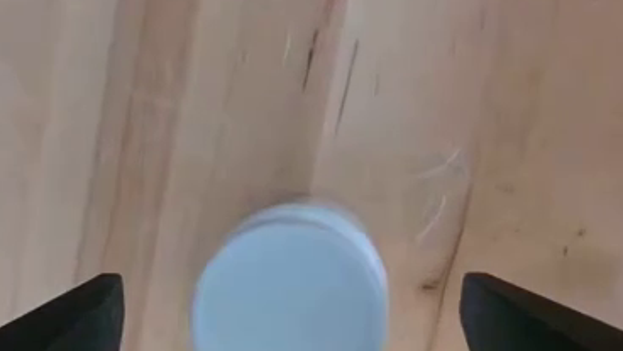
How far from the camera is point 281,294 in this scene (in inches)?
3.82

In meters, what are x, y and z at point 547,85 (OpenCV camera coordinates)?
(0.066, -0.025, 0.164)

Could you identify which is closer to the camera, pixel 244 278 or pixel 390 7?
pixel 244 278

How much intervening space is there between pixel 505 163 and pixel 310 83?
6.1 centimetres

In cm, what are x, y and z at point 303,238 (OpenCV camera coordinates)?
(-0.2, 1.1, 9.7)

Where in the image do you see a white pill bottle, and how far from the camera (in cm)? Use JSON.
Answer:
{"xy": [290, 307], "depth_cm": 9.7}

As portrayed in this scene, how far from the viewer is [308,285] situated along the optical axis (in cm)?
9.7

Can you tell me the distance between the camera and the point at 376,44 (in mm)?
167

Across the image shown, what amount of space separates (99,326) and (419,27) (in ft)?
0.406

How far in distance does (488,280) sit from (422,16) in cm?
9.0

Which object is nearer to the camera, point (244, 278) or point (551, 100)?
point (244, 278)

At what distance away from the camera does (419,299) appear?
0.165 metres

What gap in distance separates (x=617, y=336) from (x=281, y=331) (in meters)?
0.052

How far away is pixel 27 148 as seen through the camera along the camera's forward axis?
0.172 meters

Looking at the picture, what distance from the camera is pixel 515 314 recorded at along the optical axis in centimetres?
9.1

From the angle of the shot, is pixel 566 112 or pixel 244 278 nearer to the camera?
pixel 244 278

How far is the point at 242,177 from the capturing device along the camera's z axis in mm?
168

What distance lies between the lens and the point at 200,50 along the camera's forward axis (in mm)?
170
